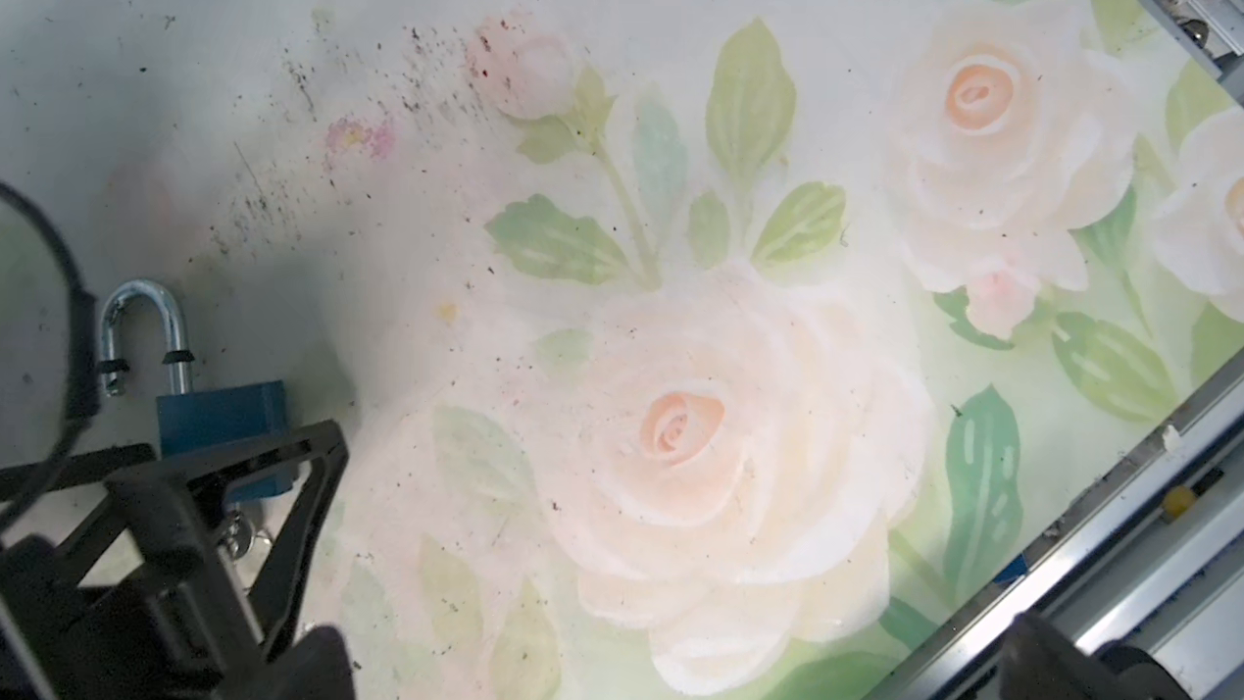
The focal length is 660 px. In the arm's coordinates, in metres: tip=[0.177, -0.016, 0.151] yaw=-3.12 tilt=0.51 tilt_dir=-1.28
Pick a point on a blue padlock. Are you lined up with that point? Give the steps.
Blue padlock: pixel (228, 414)
Spot straight below the gripper: (718, 436)
Offset right in the picture ≈ -0.177 m
Offset up in the picture ≈ 0.008 m
Picture right, in the arm's axes = (cos(yaw), sin(yaw)) = (cos(-3.12), sin(-3.12)) = (-1.000, -0.022)
Picture up, in the arm's axes = (-sin(yaw), cos(yaw)) = (0.022, -1.000)
Move = offset right × picture right + offset up × picture up = -0.177 × (-1.000, -0.022) + 0.008 × (0.022, -1.000) = (0.177, -0.004) m
Target = tip + move = (0.177, -0.016) + (0.177, -0.004) = (0.354, -0.020) m
Length of the move = √(0.177² + (-0.004)²) = 0.177 m
Lined up (within 0.02 m)? 0.177 ≥ 0.02, so no
